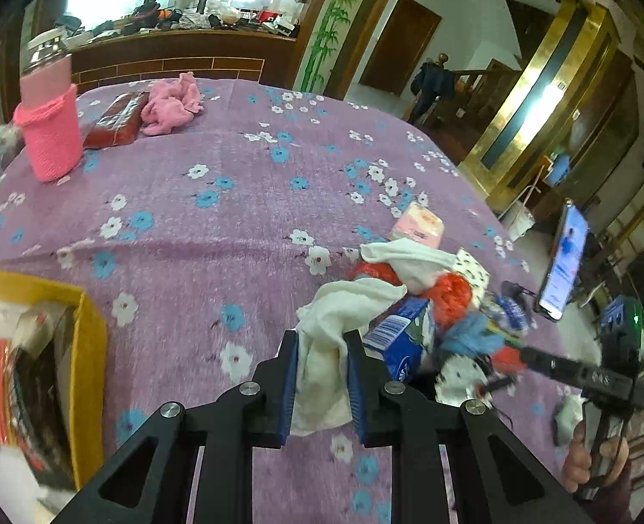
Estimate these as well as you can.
Give an estimate of the distance between the white cloth at pixel 339,320 and the pink tissue pack at pixel 416,227. Roughly is fine. Answer in a sentence. -> The Euclidean distance from the white cloth at pixel 339,320 to the pink tissue pack at pixel 416,227 measures 190 mm.
Tell me how far into the scene the pink tissue pack at pixel 416,227 sits, measured from the camera. Roughly is fine. Answer in a sentence. -> The z-distance from the camera to the pink tissue pack at pixel 416,227 is 270 mm.
How much is the distance from the spot at 382,354 to the purple flowered tablecloth at pixel 214,216? Roughly is fine. Answer in a sentence. -> Measured in 3D, the distance from the spot at 382,354 to the purple flowered tablecloth at pixel 214,216 is 172 mm.
How far is the white cloth at pixel 339,320 from me, looking through this camera? Roughly is fine. Answer in a sentence. -> In camera coordinates, the white cloth at pixel 339,320 has a depth of 115 mm.
How far back from the lens is the spot at 283,293? Roughly is fine. Tell me briefly. -> The depth of the spot at 283,293 is 192 mm.
Guess how far the purple flowered tablecloth at pixel 214,216 is from the lens. Roughly is fine. Answer in a sentence. -> The purple flowered tablecloth at pixel 214,216 is at a depth of 215 mm.
Can you tell how far the spot at 108,317 is from the camera? Roughly is fine. Answer in a sentence. -> The range from the camera to the spot at 108,317 is 134 mm.
